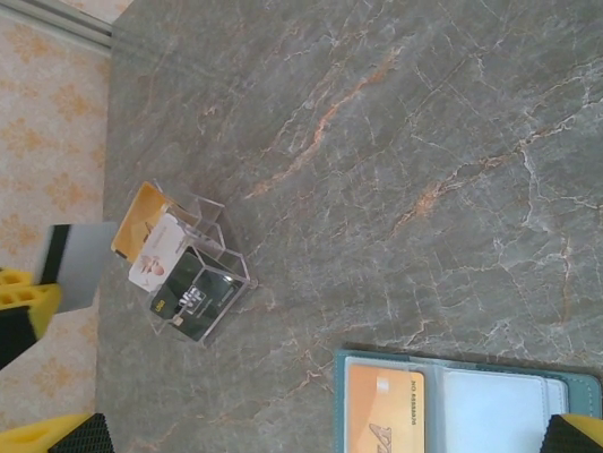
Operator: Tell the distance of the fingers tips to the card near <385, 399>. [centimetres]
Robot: Close to 18.3 cm.
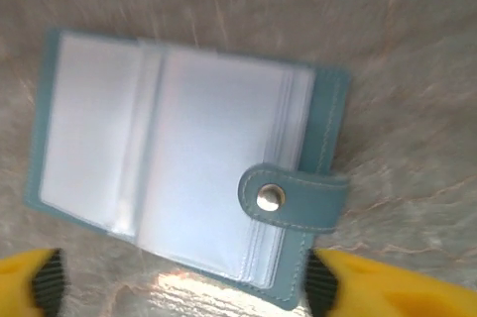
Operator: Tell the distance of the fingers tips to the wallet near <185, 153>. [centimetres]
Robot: Close to 8.9 cm.
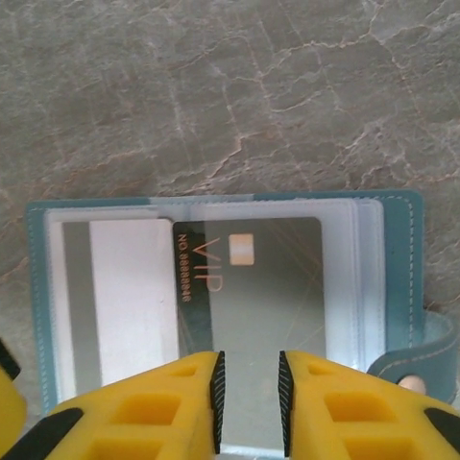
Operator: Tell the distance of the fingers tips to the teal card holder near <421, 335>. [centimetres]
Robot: Close to 6.7 cm.
